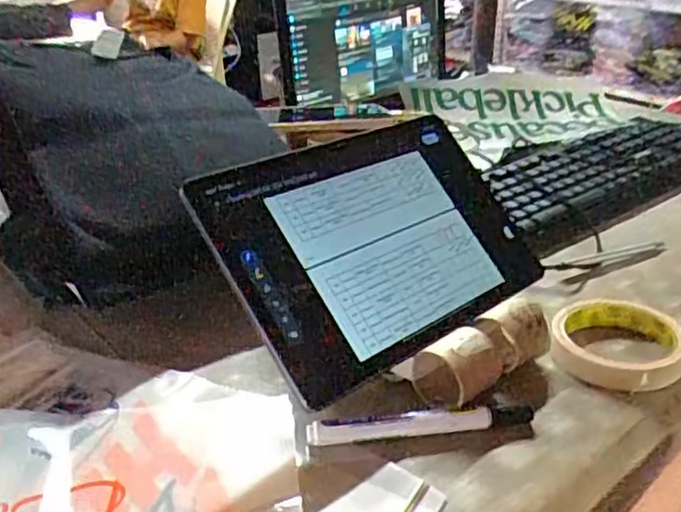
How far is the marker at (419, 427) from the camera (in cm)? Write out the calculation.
Edges: (305, 434), (534, 411)
Physical size across the line of sight ≈ 14.3 cm
Size in pixels = √((534 − 305)² + (434 − 411)²) = 230 px
Focal length ≈ 670 px
Distance = focal length × physical size / size in pixels = 670 × 14.3 / 230 = 41.7 cm
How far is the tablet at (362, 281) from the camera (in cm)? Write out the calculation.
Edges: (243, 306), (479, 171)
Physical size across the line of sight ≈ 19.5 cm
Size in pixels = √((479 − 243)² + (306 − 171)²) = 272 px
Distance = focal length × physical size / size in pixels = 670 × 19.5 / 272 = 48.0 cm
